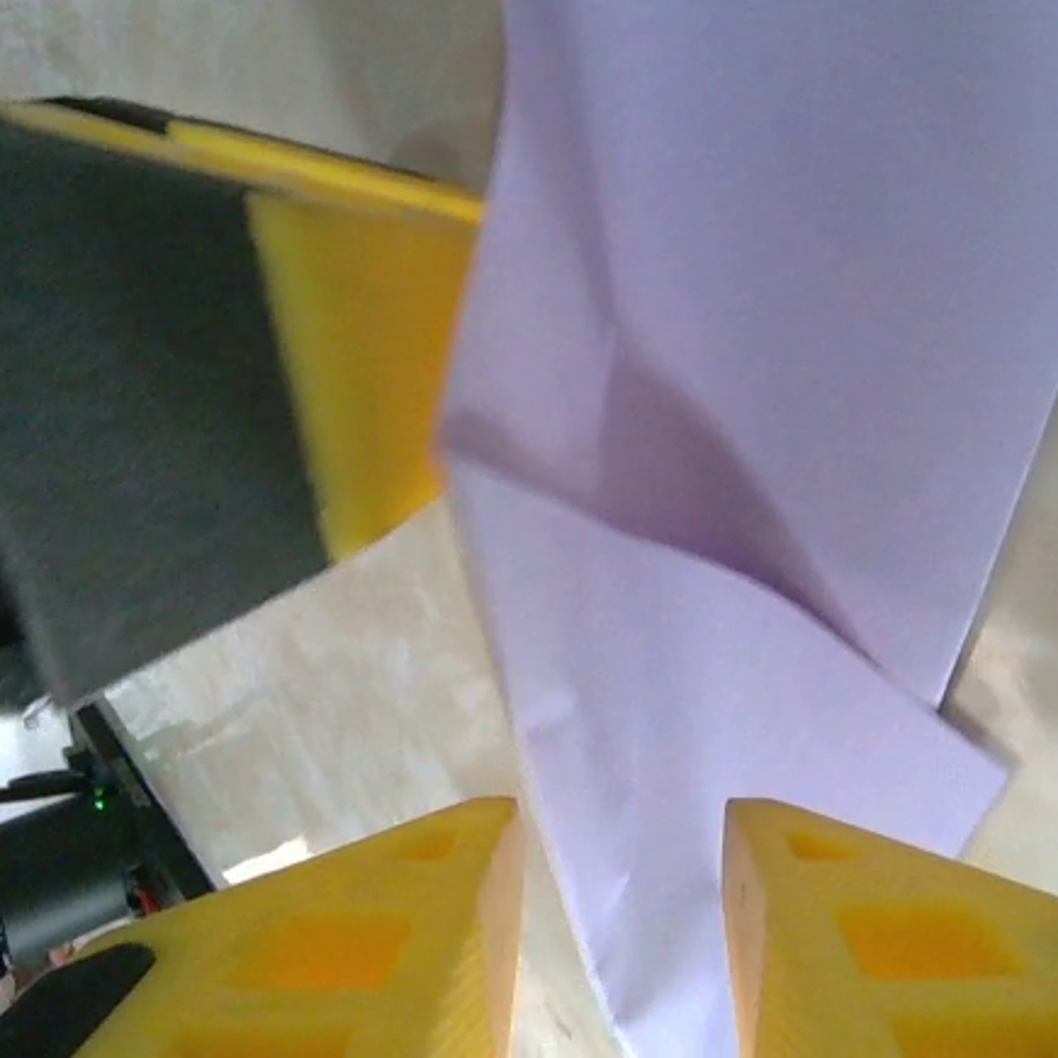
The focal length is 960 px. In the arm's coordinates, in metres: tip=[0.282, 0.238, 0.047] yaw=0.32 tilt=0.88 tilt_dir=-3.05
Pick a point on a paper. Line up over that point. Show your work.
Paper: pixel (813, 256)
Going straight down, the gripper lands at: (858, 718)
Gap right in the picture: about -0.009 m
Gap up in the picture: about 0.055 m
Picture right, in the arm's axes = (cos(yaw), sin(yaw)) = (cos(0.32), sin(0.32)) = (0.949, 0.315)
Picture up, in the arm's axes = (-sin(yaw), cos(yaw)) = (-0.315, 0.949)
Move = gap right * picture right + gap up * picture up = -0.009 * (0.949, 0.315) + 0.055 * (-0.315, 0.949) = (-0.026, 0.049) m
Goal = tip + move = (0.282, 0.238) + (-0.026, 0.049) = (0.256, 0.287) m
Length of the move = sqrt((-0.026)^2 + 0.049^2) = 0.055 m
Lined up before moving (within 0.02 m)? 0.055 >= 0.02, so no
